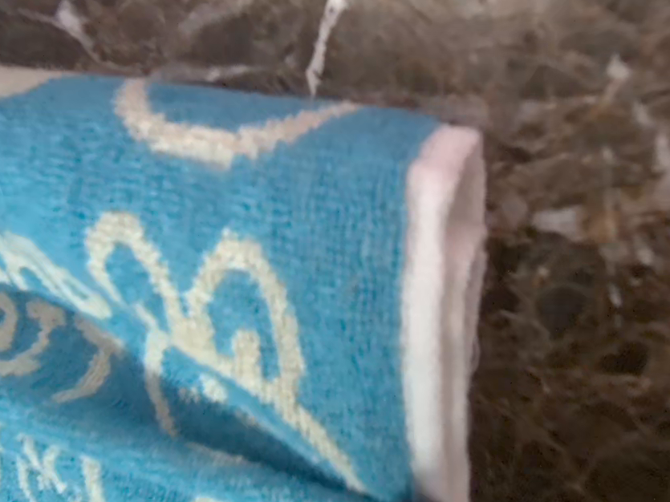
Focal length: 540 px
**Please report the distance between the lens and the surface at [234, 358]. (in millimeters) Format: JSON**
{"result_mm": 97}

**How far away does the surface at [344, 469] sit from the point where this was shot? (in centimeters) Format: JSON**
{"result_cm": 9.7}

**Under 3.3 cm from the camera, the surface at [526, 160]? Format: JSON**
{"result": false}

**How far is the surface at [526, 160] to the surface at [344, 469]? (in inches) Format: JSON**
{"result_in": 2.3}

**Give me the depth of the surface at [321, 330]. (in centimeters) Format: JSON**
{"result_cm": 8.4}

